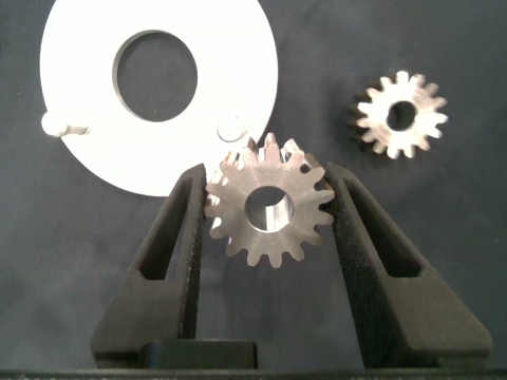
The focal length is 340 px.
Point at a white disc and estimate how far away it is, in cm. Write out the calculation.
Location: (137, 152)
Endpoints: (44, 98), (275, 98)
Size in the image = 275 - 44 = 231 px
Actual size ≈ 13.6 cm
Depth = focal length × actual size / size in the image = 340 × 13.6 / 231 = 20.0 cm
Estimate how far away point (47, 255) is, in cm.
23.5
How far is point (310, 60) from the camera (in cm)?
19.0
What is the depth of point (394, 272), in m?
0.09
